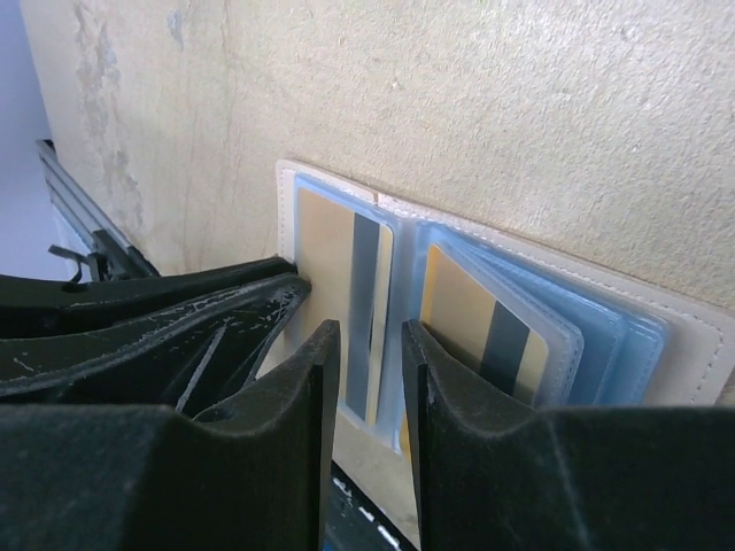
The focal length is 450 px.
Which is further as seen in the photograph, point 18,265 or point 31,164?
point 18,265

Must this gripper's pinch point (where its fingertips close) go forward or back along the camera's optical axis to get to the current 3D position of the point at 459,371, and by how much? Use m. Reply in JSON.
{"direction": "back", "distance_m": 0.051}

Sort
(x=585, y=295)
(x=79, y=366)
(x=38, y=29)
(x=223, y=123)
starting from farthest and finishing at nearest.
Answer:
(x=38, y=29) > (x=223, y=123) > (x=79, y=366) > (x=585, y=295)

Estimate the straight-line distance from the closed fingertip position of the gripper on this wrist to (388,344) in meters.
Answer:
0.021

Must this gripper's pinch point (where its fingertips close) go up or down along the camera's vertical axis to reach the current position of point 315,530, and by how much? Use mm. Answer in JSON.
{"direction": "down", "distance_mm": 34}

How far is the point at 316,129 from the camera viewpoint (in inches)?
6.49

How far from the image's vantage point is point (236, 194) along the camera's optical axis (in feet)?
0.731

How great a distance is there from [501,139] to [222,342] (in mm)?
123

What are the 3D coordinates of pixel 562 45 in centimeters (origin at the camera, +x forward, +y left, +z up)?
(9.8, -4.1, 5.2)

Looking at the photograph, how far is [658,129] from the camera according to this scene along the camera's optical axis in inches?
3.53

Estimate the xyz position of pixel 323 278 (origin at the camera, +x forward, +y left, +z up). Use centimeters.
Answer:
(18.4, 2.1, 0.1)

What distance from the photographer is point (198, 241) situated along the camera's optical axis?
0.275 metres

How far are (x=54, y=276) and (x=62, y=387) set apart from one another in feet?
1.927

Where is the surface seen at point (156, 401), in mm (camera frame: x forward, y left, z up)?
(164, 80, -44)

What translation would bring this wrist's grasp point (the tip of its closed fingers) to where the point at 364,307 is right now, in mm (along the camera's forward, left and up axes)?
(21, 3, 6)

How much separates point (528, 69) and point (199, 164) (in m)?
0.192

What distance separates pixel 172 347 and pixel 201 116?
12.6 centimetres

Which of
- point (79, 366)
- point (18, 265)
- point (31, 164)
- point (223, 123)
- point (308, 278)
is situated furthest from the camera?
point (18, 265)

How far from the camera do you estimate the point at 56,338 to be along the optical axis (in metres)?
0.138

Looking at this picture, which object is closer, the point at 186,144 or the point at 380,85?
the point at 380,85

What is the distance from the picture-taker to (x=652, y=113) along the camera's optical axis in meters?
0.089

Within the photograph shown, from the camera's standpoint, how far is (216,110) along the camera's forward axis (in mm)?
213

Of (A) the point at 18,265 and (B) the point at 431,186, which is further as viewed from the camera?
(A) the point at 18,265

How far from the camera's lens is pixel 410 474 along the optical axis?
0.187 meters

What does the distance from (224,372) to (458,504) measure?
0.449 ft

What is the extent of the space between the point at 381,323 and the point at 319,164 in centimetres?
6.4

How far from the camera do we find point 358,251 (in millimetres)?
164
